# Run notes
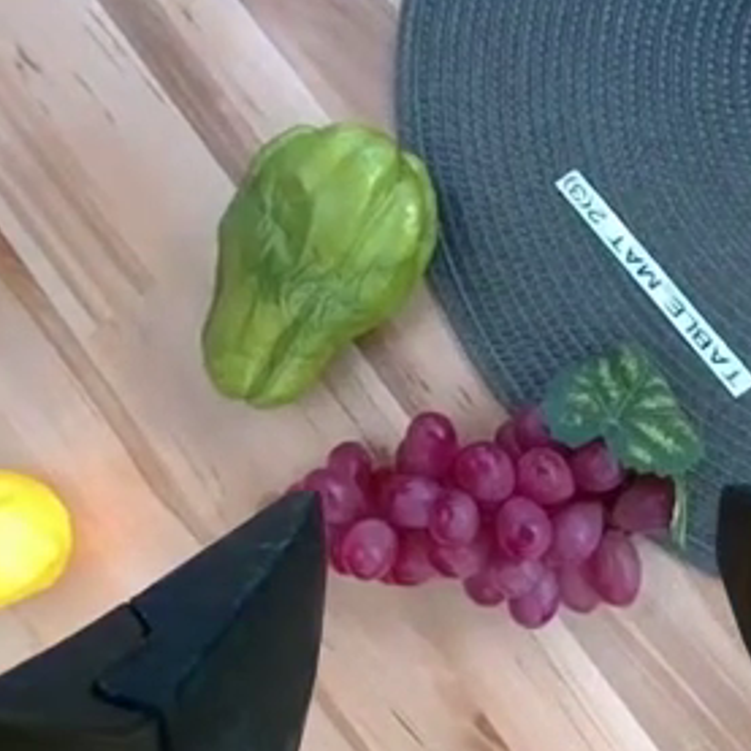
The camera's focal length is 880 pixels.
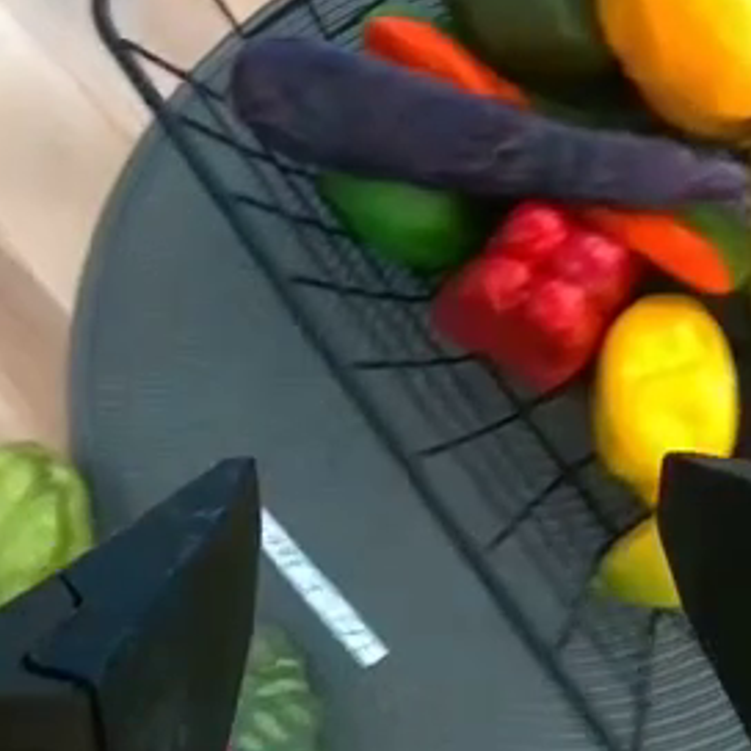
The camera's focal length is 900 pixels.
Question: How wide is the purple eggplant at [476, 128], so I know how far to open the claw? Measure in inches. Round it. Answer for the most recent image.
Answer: 1

